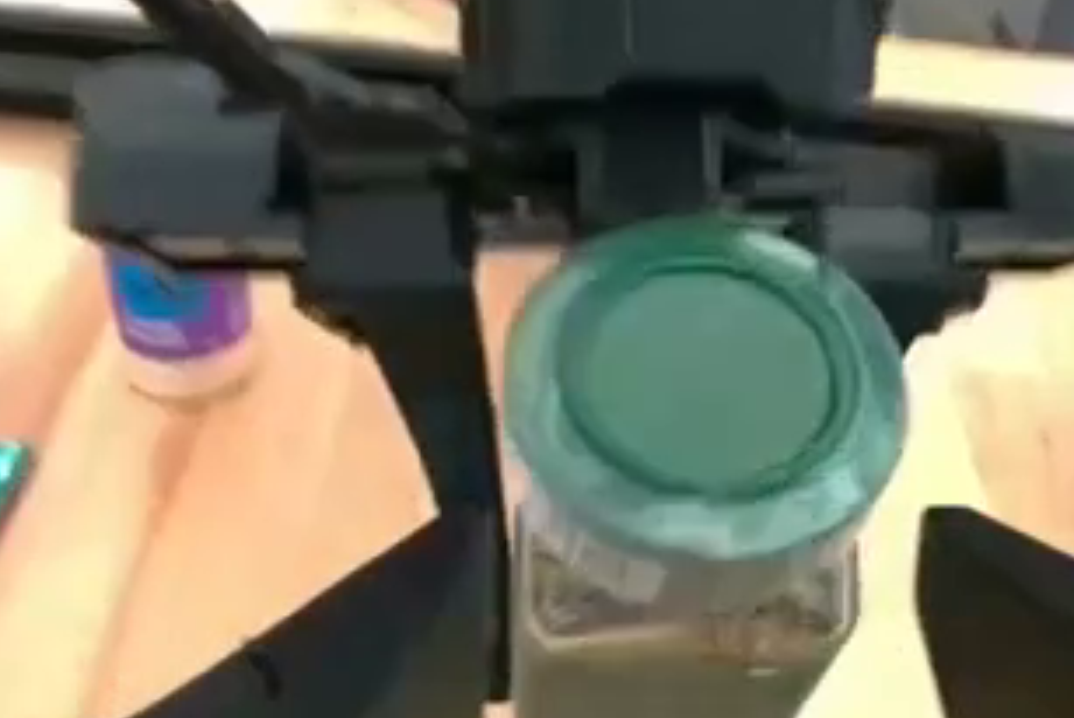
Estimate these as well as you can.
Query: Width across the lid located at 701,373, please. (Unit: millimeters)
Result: 42
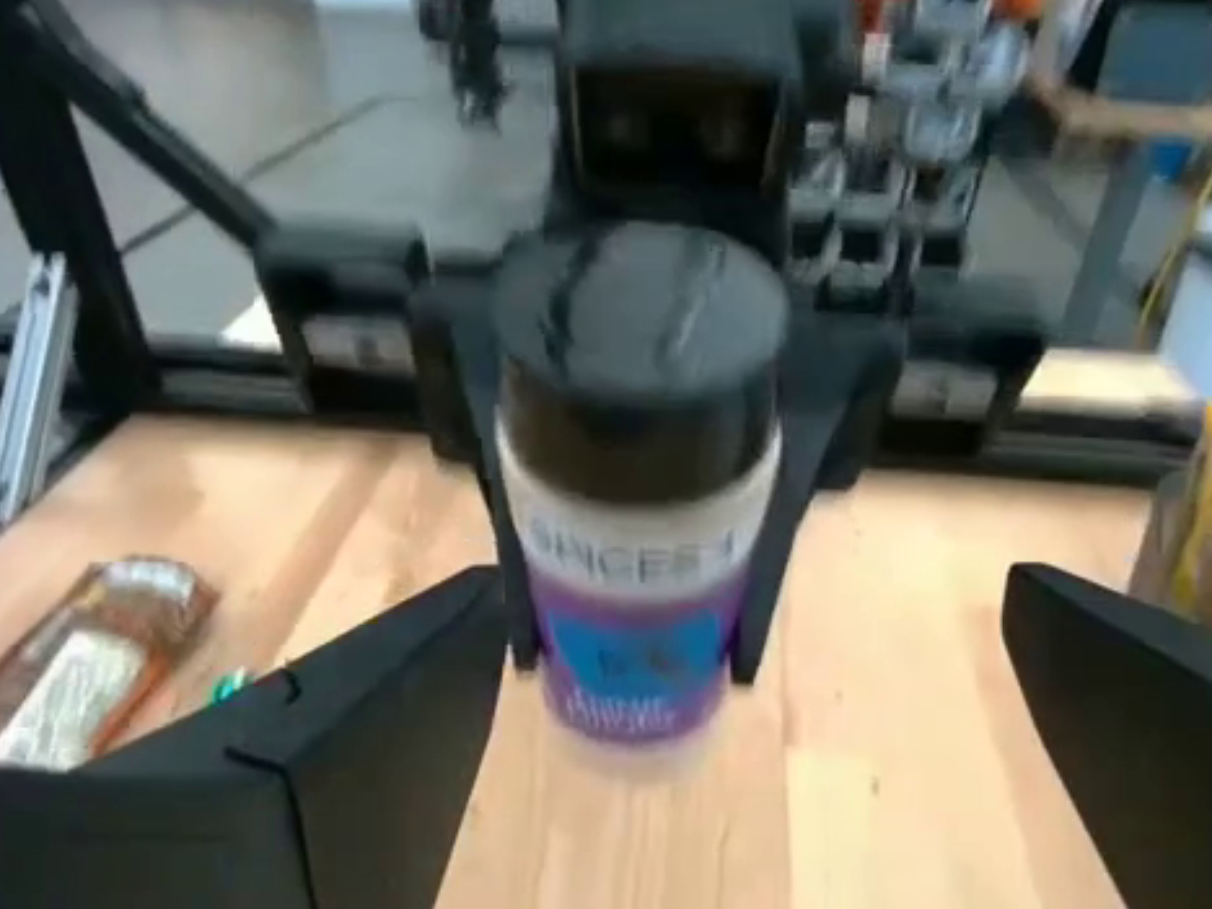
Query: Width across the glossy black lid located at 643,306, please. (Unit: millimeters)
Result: 38
